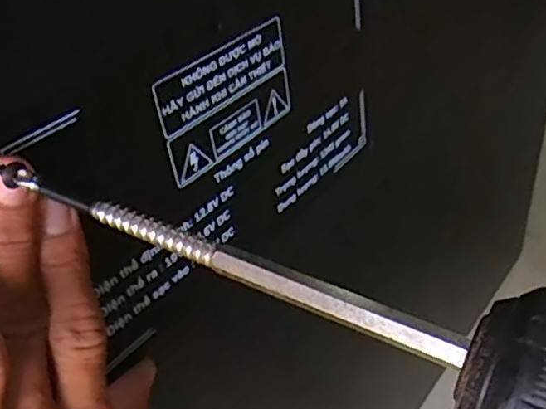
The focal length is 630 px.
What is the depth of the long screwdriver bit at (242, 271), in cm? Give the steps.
Opposite edges: (17, 180), (467, 356)
True size ~ 11.4 cm
Apparent size = sqrt((467 - 17)**2 + (356 - 180)**2) = 483 px
Depth = focal length * true size / apparent size = 630 * 11.4 / 483 = 14.9 cm
